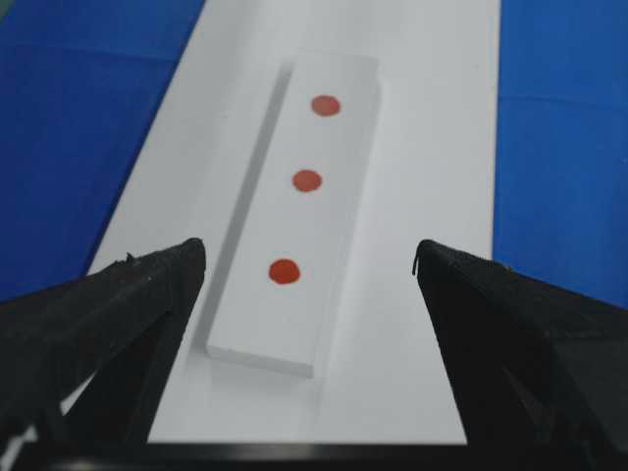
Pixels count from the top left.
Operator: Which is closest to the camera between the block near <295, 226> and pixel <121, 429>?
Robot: Pixel <121, 429> is nearer.
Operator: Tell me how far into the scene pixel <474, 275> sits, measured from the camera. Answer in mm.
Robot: I'd estimate 127 millimeters.
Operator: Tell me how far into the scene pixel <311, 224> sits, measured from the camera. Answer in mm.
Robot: 343 millimeters or so.
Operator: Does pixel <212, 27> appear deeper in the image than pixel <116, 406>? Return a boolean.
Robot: True
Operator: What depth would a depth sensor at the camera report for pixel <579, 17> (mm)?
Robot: 473 millimeters or so.
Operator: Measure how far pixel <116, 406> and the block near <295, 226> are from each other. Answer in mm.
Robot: About 221 millimeters apart.
